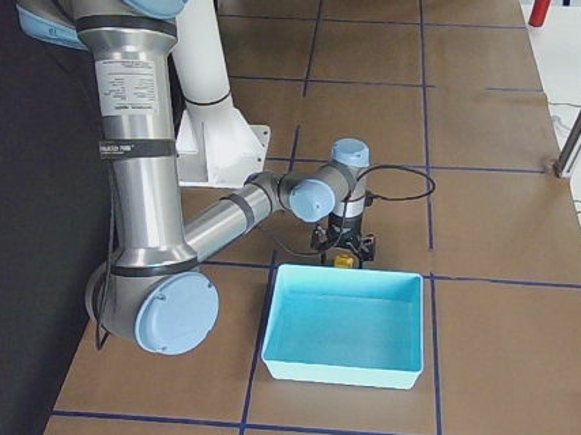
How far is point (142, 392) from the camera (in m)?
1.06
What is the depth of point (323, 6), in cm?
199.6
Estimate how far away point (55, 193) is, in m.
1.15
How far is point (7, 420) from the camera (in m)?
1.05
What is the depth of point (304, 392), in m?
1.06
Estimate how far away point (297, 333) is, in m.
1.14
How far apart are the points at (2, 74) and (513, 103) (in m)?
1.40
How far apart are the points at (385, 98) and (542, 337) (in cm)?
94.5
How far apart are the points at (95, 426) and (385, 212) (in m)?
0.85
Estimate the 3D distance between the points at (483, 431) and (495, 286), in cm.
37.1
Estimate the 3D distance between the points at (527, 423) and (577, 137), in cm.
77.9
